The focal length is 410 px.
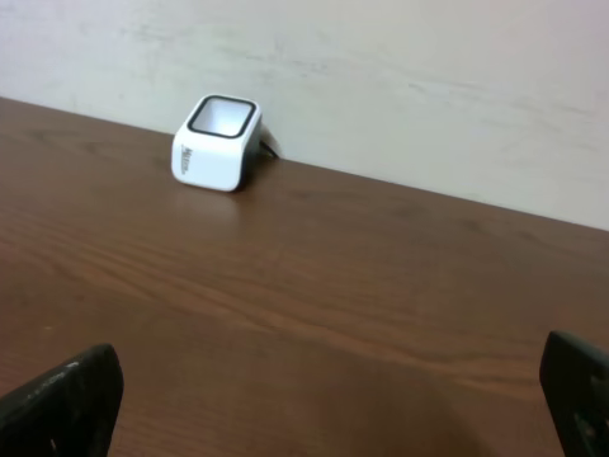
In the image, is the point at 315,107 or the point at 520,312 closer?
the point at 520,312

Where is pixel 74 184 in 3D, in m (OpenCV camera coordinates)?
(-0.270, -0.051, 0.494)

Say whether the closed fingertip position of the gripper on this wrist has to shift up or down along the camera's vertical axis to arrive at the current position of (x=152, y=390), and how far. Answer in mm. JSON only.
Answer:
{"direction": "down", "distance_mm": 73}

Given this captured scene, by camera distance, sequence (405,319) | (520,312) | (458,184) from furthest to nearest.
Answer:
(458,184) → (520,312) → (405,319)

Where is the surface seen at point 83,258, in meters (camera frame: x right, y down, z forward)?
(-0.201, 0.027, 0.382)

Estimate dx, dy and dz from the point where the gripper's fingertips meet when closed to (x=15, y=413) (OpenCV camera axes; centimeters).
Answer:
(-5.1, -0.5, -2.7)

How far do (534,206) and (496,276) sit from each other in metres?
0.204

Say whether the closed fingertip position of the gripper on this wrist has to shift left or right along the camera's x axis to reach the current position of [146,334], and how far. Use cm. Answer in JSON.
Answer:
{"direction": "left", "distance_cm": 12.3}

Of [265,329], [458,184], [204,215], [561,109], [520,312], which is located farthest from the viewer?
[458,184]

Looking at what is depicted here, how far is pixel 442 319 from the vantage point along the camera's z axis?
14.57 inches

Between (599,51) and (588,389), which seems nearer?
(588,389)

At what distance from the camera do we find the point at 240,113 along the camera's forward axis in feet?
1.792

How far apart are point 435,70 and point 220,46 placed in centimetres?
30.0

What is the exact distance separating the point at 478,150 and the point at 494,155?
2.2cm

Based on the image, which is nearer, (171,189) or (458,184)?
(171,189)

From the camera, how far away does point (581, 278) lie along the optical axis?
1.494 ft

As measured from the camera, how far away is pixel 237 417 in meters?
0.267

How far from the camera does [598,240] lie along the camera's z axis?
0.541 m

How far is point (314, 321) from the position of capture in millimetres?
348

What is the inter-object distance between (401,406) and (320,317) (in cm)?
9.9

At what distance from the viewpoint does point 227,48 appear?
1.917 ft

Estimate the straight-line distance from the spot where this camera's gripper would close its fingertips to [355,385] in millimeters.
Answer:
221

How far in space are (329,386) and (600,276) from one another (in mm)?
377

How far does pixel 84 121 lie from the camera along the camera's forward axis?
0.672m

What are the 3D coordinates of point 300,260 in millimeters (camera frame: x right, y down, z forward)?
(-4, 33, 419)

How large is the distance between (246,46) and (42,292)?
1.341ft

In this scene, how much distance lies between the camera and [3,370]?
27.6cm
